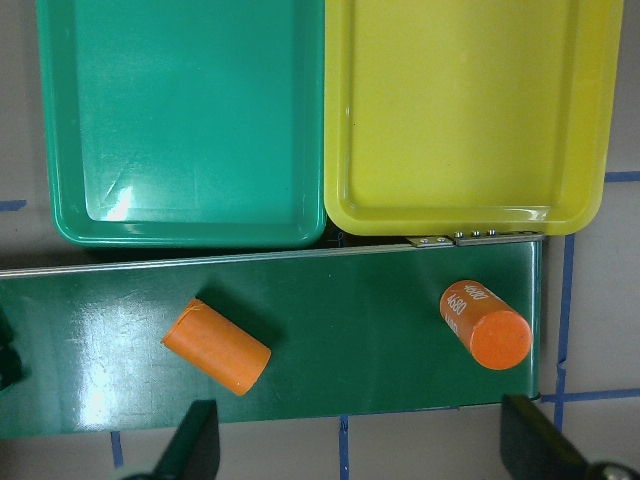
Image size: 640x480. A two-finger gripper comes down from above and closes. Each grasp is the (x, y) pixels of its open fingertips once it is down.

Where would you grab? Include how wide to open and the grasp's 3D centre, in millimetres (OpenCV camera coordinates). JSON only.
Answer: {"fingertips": [[455, 355], [516, 295]], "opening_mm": 67, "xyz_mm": [129, 68, 367]}

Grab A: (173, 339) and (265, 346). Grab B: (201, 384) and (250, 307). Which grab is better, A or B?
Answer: B

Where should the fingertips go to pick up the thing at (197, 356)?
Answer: [[198, 372], [239, 313]]

